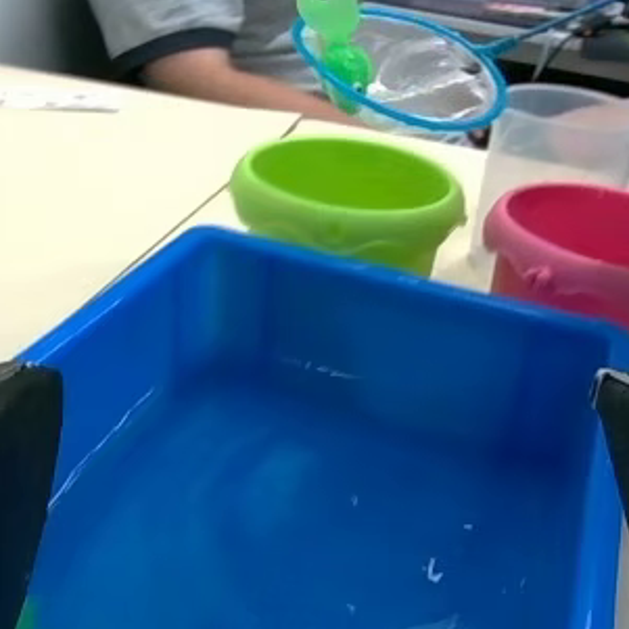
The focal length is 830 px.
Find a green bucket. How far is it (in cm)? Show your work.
Location: (408, 216)
Endpoints: (236, 167), (461, 224)
Apparent span = √((461 − 236)² + (224 − 167)²) = 232 px
Actual span ≈ 11.1 cm
Distance from the camera = focal length × actual span ÷ apparent span = 830 × 11.1 ÷ 232 = 39.7 cm
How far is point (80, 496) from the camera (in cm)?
30.8
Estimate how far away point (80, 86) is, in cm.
83.4
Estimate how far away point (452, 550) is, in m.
0.305
